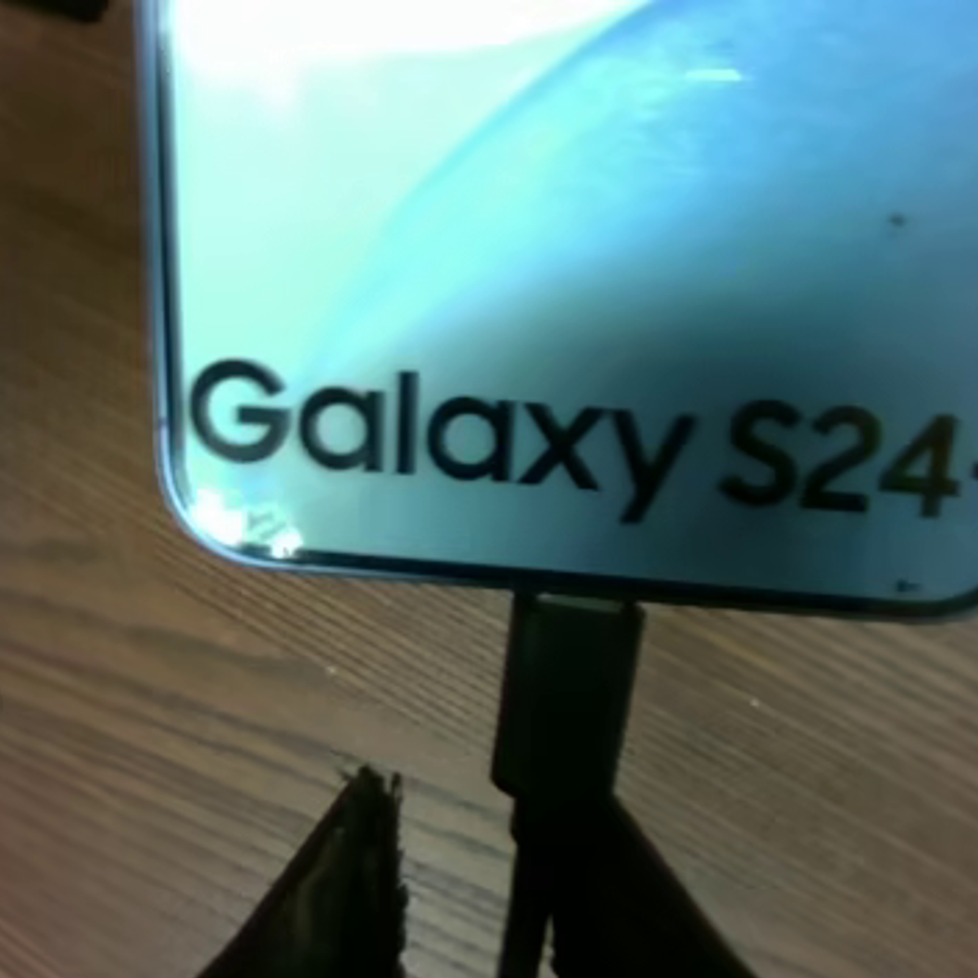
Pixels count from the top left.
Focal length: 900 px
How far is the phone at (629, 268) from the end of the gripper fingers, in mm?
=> Approximately 59 millimeters
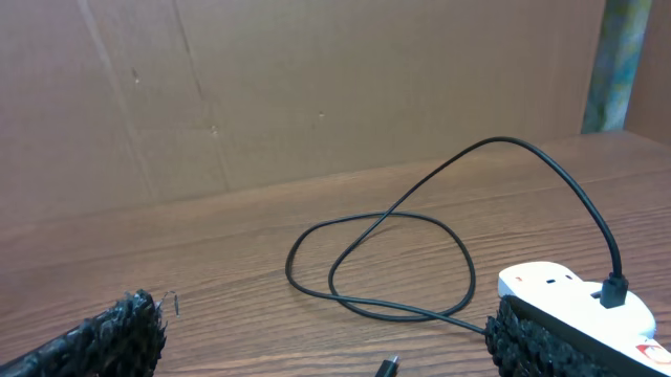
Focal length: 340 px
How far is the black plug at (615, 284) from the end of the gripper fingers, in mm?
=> Approximately 136 millimeters
